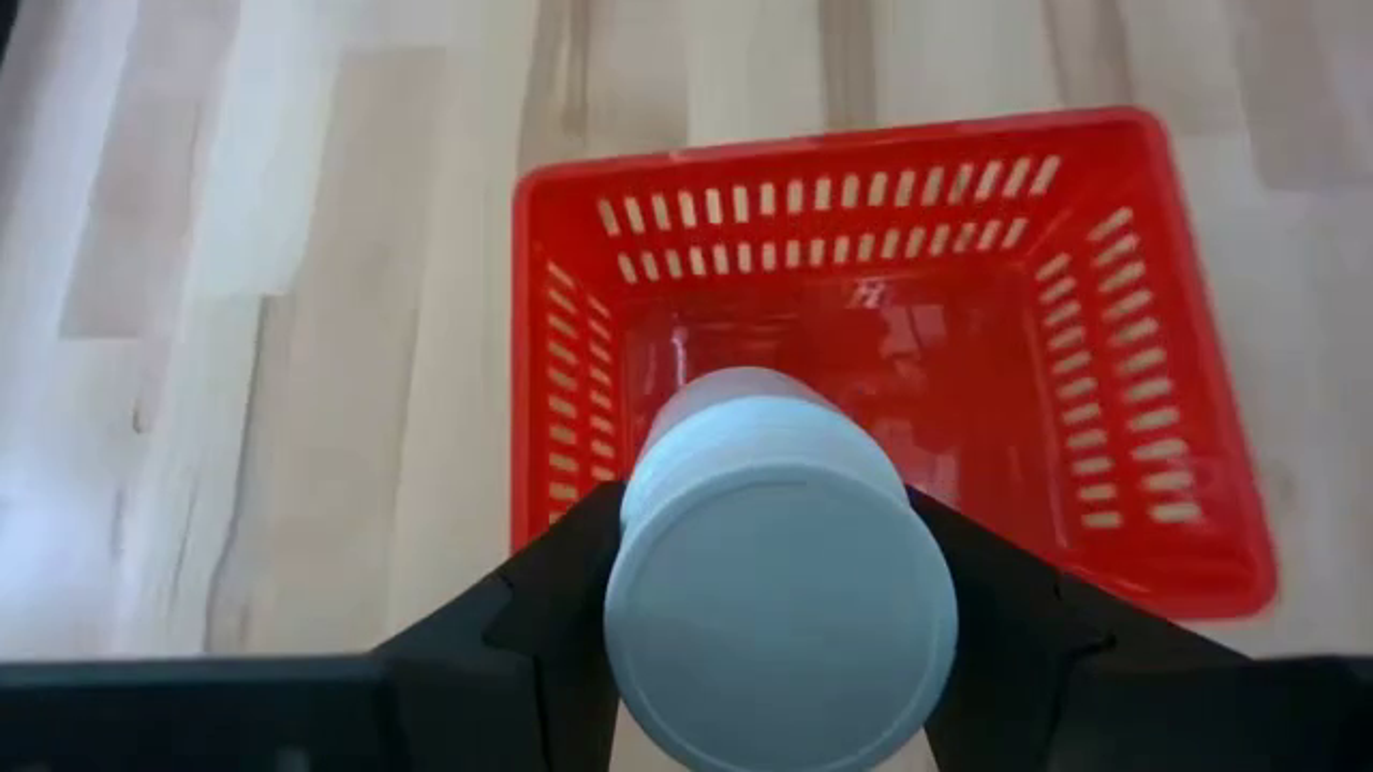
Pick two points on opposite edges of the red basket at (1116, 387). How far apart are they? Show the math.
True span ≈ 15.8 cm
Opposite edges: (513, 364), (1226, 364)
Span in pixels = 1226 - 513 = 713 px
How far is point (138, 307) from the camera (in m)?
0.24
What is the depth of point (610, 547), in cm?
8.2
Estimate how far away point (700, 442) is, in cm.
8.4
